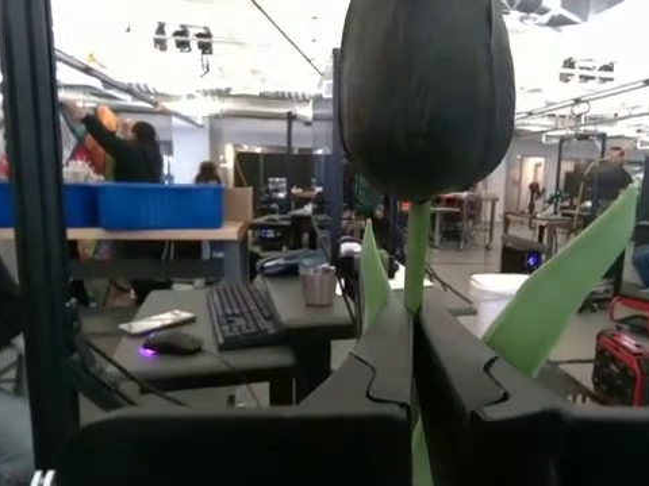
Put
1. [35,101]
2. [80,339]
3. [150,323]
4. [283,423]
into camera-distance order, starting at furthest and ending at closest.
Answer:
[150,323]
[80,339]
[35,101]
[283,423]

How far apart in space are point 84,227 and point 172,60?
3430 mm

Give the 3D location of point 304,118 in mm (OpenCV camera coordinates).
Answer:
(-209, -1441, 5105)

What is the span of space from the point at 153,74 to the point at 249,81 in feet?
3.36

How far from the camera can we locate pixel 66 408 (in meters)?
0.51

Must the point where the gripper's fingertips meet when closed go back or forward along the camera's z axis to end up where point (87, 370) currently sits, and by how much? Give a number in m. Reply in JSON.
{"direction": "forward", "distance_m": 0.407}

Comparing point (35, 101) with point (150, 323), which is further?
point (150, 323)

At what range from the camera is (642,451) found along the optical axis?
0.03 m

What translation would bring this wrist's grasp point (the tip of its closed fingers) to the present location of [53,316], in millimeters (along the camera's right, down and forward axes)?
(-306, 59, 383)

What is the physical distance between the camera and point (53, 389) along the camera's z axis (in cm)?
50.3

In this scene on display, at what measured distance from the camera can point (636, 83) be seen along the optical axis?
153.41 inches

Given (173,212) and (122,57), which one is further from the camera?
(122,57)

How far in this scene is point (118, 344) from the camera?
1006 mm

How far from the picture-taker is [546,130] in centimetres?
466.2

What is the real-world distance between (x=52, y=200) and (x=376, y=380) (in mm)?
505

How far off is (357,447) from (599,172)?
516.0 centimetres

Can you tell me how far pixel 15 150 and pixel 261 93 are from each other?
16.110 feet

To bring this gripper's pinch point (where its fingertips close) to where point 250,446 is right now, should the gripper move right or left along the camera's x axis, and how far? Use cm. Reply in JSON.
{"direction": "left", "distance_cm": 2.8}

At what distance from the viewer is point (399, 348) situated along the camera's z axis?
75 millimetres

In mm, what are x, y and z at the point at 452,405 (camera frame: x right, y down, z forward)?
(20, 26, 67)

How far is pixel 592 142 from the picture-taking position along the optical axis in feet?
14.79

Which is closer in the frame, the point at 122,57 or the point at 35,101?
the point at 35,101

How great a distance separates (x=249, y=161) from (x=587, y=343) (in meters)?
3.62

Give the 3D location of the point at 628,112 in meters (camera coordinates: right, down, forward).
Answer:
(3.213, -1.385, 4.294)

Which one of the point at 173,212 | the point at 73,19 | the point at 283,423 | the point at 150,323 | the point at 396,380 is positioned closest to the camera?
the point at 283,423

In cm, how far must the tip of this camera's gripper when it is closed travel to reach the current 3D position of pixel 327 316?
85.9

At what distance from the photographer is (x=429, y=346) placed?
0.262ft
